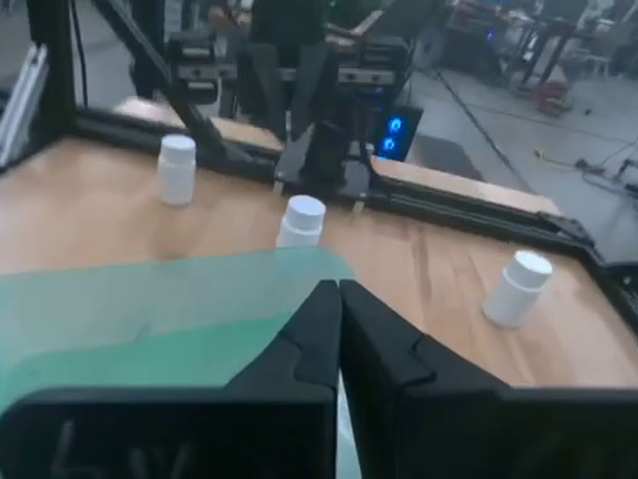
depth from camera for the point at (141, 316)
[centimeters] Approx. 31.7 cm
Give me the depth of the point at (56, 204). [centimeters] Approx. 43.8 cm
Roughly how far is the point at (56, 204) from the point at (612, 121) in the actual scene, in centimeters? Approx. 513.0 cm
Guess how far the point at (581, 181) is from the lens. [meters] Approx. 3.793 m
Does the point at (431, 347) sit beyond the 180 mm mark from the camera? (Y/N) N
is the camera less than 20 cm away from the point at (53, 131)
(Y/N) N
